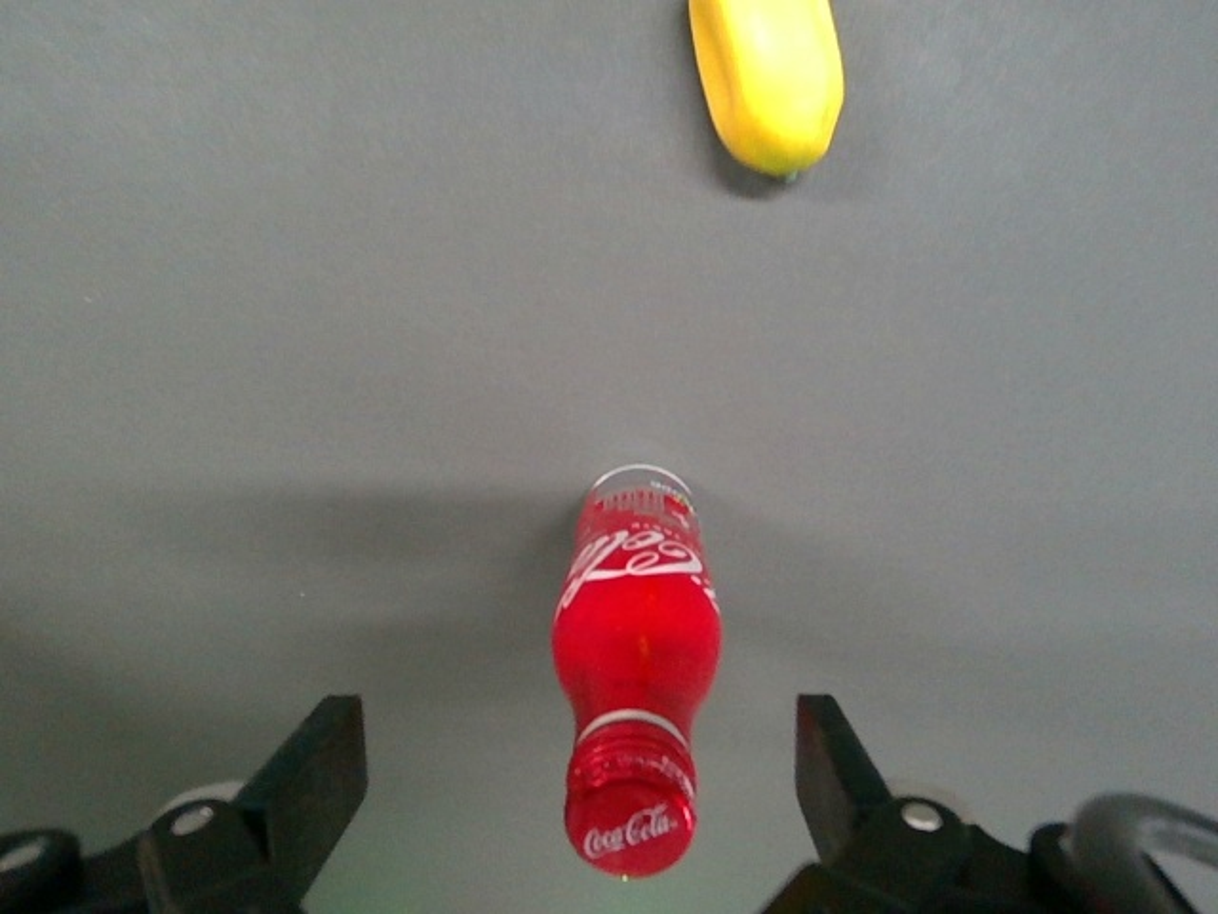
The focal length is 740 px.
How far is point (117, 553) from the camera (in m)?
0.337
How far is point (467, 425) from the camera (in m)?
0.320
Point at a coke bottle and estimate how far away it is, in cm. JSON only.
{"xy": [638, 676], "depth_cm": 18.4}
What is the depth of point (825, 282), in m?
0.302
